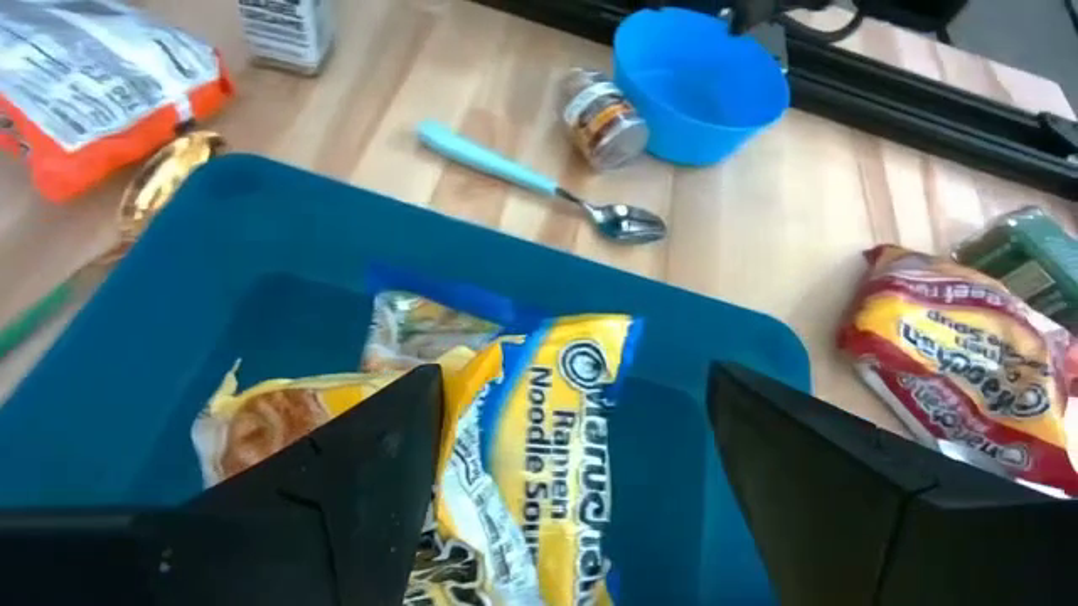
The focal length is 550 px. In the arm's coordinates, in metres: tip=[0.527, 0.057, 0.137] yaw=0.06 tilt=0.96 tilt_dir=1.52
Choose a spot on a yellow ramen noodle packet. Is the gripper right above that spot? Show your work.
Yellow ramen noodle packet: at (539, 446)
Where the gripper would land: (521, 510)
Error right in the image ≈ 0.005 m
Error up in the image ≈ 0.021 m
Image right, in the arm's axes = (cos(yaw), sin(yaw)) = (cos(0.06), sin(0.06)) = (0.998, 0.060)
Image up, in the arm's axes = (-sin(yaw), cos(yaw)) = (-0.060, 0.998)
Move = error right * image right + error up * image up = 0.005 * (0.998, 0.060) + 0.021 * (-0.060, 0.998) = (0.004, 0.021) m
Goal = tip + move = (0.527, 0.057) + (0.004, 0.021) = (0.531, 0.078) m
Distance to move = sqrt(0.004^2 + 0.021^2) = 0.021 m
Lined up (within 0.02 m)? 0.021 >= 0.02, so no
